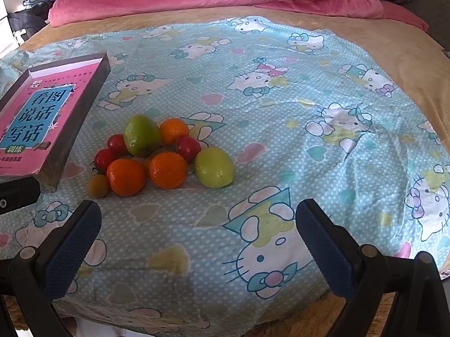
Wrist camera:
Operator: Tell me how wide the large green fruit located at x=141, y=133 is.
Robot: Approx. 4.2 centimetres
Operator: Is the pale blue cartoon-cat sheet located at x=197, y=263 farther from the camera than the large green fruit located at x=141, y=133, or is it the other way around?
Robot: The large green fruit
